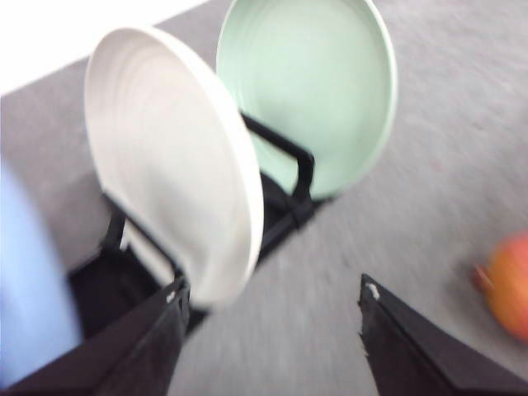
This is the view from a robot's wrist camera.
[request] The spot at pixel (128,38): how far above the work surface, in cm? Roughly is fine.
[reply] The spot at pixel (128,38) is 18 centimeters above the work surface.
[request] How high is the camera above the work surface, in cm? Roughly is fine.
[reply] The camera is 30 centimeters above the work surface.
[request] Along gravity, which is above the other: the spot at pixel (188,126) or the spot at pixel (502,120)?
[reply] Of the spot at pixel (188,126) and the spot at pixel (502,120), the spot at pixel (188,126) is higher.
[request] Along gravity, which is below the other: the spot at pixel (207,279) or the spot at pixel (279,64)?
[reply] Of the spot at pixel (207,279) and the spot at pixel (279,64), the spot at pixel (207,279) is lower.
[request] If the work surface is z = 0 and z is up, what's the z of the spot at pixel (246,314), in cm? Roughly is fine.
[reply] The spot at pixel (246,314) is 0 centimeters above the work surface.
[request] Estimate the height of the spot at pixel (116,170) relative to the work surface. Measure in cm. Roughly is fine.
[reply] Relative to the work surface, the height of the spot at pixel (116,170) is 6 centimeters.
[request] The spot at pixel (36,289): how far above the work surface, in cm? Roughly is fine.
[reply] The spot at pixel (36,289) is 16 centimeters above the work surface.
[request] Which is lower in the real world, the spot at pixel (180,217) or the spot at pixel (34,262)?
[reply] The one that's lower is the spot at pixel (180,217).
